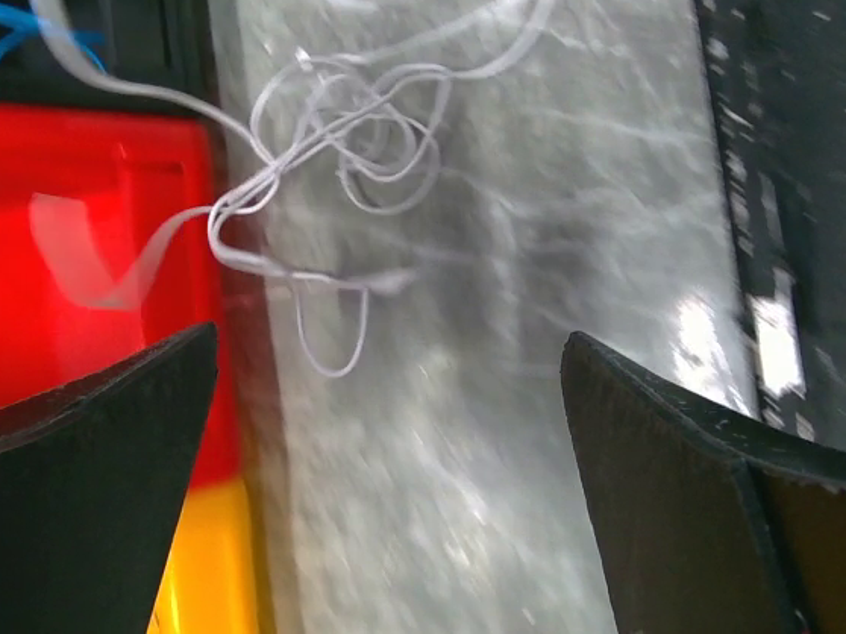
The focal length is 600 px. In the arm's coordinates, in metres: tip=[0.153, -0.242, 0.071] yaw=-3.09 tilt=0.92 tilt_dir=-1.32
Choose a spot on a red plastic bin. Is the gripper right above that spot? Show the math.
Red plastic bin: pixel (8, 338)
Spot straight below the gripper: (441, 326)
Gap right in the image ≈ -0.188 m
Gap up in the image ≈ -0.010 m
Image right, in the arm's axes = (cos(yaw), sin(yaw)) = (cos(-3.09), sin(-3.09)) = (-0.999, -0.052)
Image up, in the arm's axes = (-sin(yaw), cos(yaw)) = (0.052, -0.999)
Move = gap right * image right + gap up * image up = -0.188 * (-0.999, -0.052) + (-0.010) * (0.052, -0.999) = (0.187, 0.020) m
Target = tip + move = (0.153, -0.242) + (0.187, 0.020) = (0.340, -0.222) m
Distance to move = sqrt(0.187^2 + 0.020^2) = 0.188 m
Lined up (within 0.02 m)? 0.188 >= 0.02, so no
